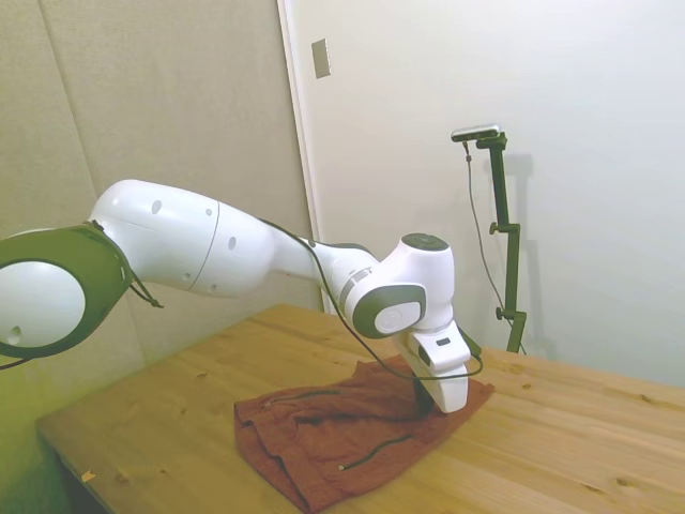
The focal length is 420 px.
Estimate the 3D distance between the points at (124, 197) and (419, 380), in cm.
54.4
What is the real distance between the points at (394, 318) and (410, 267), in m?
0.07
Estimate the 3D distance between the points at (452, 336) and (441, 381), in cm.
6.9
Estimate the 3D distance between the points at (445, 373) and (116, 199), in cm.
47.8
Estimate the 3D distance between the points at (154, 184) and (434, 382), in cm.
48.0
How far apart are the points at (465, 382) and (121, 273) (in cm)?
47.8
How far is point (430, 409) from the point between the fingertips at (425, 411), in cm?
2.0
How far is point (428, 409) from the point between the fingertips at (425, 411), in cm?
2.2
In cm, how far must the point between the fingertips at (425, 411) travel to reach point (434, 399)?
4.6
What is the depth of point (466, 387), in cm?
61.6
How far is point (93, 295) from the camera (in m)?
0.34
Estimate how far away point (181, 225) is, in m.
0.42
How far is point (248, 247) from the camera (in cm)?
45.0
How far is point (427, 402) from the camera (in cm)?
72.5
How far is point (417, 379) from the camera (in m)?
0.73
